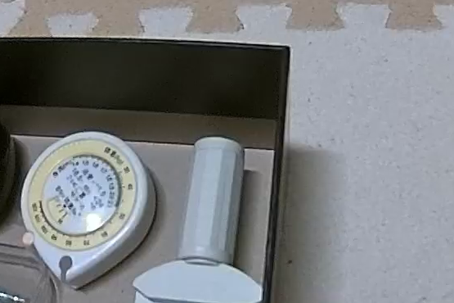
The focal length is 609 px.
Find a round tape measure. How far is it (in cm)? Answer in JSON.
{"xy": [90, 207], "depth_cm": 21.9}
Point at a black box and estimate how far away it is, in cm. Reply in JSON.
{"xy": [57, 73], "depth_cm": 21.3}
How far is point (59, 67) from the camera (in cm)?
21.0
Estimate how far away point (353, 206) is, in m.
0.239
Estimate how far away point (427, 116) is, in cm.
25.6
